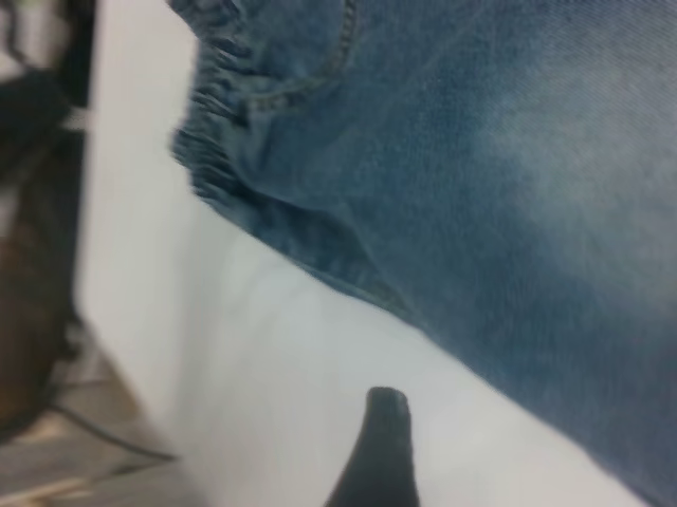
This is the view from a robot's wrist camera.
Query: i need the depth for the surface at <536, 295>
[inches]
Result: 9.3 in.
Query: Looking at this photo, what's the depth of the denim near <508, 190>, in inches?
Result: 9.6 in.
Query: Any idea how far the denim near <508, 190> is from the surface at <650, 395>, in inches?
Result: 3.4 in.
Query: Less than 6 in from the camera: is that where the surface at <650, 395> is? Reply YES or NO.
Result: NO.
Query: Please tell me whether the surface at <350, 138> or the surface at <550, 284> is farther from the camera.
Result: The surface at <350, 138>.
Query: Let me know the depth of the surface at <500, 266>. [inches]
Result: 9.8 in.
